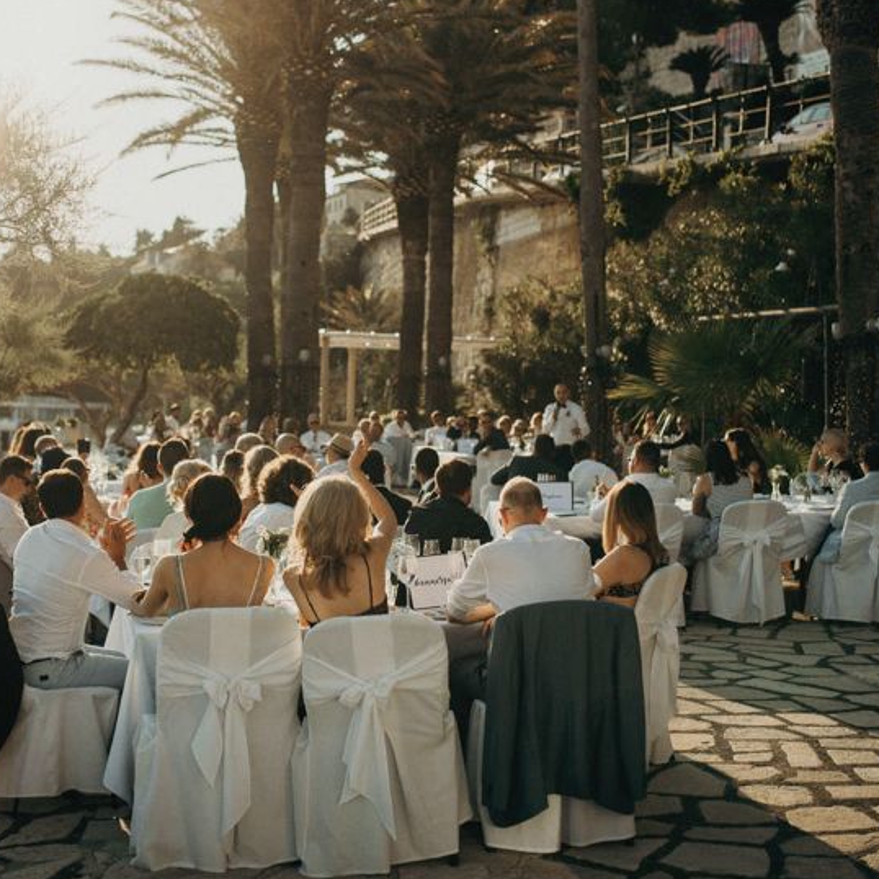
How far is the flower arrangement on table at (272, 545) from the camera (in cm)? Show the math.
Edges: (277, 529), (277, 561)
Actual size ≈ 16.0 cm
Apparent size = 561 − 529 = 32 px
Focal length ≈ 1410 px
Depth = focal length × actual size / apparent size = 1410 × 16.0 / 32 = 705.0 cm
